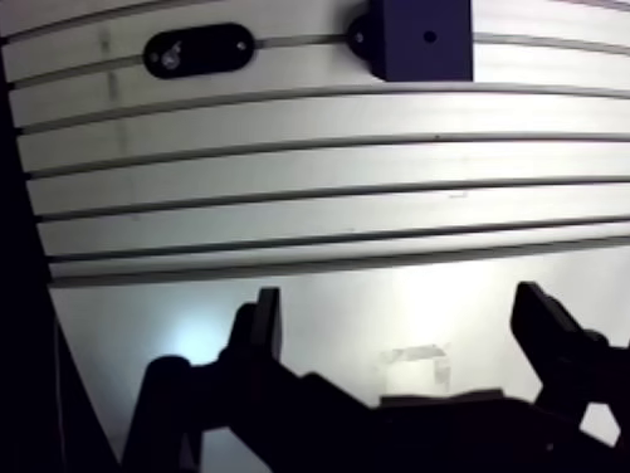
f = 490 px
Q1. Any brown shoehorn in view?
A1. no

Q2. Find the ribbed aluminium table. Give the pixel, then the depth in cm.
A2. (350, 164), 46.7 cm

